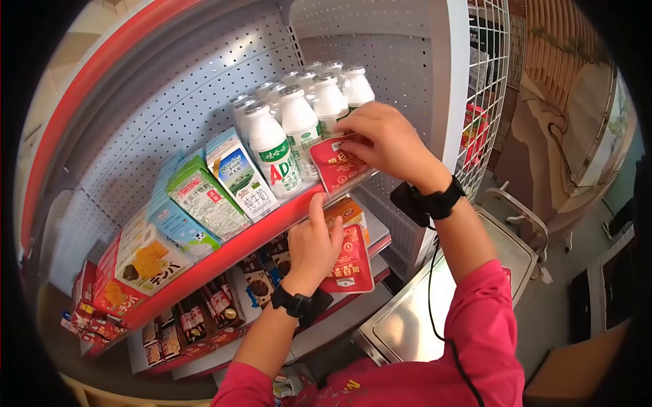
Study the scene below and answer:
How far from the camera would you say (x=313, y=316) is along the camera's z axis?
0.311m

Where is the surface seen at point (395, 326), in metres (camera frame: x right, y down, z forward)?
(0.513, 0.966, 1.471)

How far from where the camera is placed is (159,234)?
0.722 feet

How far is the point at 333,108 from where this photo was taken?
0.835 ft

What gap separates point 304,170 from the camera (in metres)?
0.303

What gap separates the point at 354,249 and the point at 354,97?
9.06 inches

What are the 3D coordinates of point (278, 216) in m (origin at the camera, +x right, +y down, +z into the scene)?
(-0.082, 0.011, 0.309)

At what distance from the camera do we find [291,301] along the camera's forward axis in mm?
267

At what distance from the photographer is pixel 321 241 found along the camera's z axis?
0.287 metres

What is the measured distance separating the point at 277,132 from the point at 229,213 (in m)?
0.126

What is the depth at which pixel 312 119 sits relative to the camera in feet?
0.854

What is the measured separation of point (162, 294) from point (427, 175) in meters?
0.467

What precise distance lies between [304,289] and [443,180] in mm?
236

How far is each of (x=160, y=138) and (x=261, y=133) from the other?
347mm

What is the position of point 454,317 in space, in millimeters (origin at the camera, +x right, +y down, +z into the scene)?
(174, 155, 230)

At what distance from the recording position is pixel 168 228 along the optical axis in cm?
21.6

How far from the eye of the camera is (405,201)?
27.6cm
